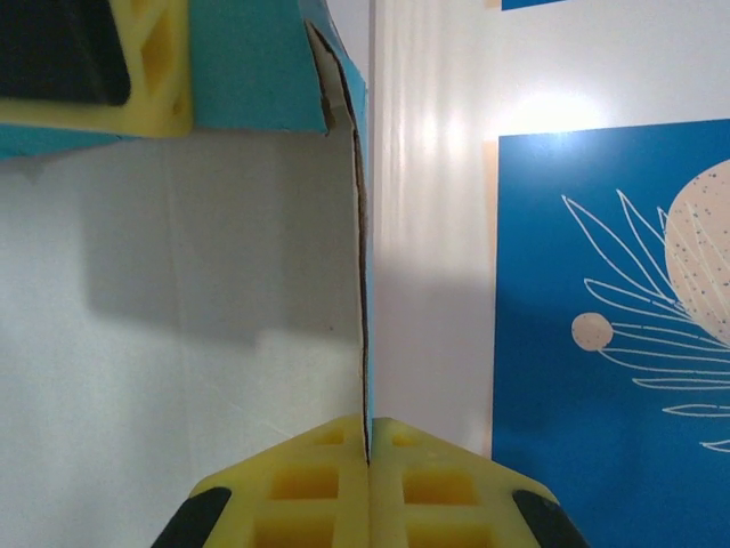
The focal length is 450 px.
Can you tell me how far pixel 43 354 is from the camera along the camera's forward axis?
0.158 metres

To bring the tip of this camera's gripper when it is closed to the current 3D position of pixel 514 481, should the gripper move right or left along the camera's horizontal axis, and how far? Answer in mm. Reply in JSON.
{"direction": "right", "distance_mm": 22}

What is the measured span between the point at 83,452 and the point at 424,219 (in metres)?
0.369

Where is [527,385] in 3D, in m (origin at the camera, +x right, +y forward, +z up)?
(0.163, 0.441, -0.110)

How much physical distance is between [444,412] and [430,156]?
268 millimetres

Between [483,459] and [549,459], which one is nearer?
[483,459]

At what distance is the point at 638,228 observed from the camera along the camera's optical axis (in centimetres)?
40.4

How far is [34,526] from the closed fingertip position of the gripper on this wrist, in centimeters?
14.3

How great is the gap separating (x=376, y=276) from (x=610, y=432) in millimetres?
271

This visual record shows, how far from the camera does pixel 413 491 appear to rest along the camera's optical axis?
0.245 feet

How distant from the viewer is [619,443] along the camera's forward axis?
0.414 meters

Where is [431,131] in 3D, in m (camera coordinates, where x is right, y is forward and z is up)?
(0.072, 0.467, 0.148)

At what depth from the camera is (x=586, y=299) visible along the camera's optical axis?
1.380 feet

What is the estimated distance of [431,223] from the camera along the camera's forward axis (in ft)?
1.541

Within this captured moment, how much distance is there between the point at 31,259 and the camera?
152 millimetres

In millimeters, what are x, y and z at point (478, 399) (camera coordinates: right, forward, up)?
(119, 458, -128)

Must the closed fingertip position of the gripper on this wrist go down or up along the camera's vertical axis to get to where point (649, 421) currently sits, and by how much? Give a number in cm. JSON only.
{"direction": "down", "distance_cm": 10.1}

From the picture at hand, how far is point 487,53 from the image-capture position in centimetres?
44.6

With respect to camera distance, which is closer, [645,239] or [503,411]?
[645,239]

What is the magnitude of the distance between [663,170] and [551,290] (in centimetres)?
14.3

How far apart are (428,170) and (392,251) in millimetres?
93

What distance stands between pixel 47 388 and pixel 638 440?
1.499 ft

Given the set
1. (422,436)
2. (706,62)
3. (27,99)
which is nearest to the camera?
(27,99)

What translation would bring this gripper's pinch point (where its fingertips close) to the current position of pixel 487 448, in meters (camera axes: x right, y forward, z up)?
(0.126, 0.363, -0.144)

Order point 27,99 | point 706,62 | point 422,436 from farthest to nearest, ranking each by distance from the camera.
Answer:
point 706,62
point 422,436
point 27,99

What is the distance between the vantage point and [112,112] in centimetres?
5.6

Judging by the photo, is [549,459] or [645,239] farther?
[549,459]
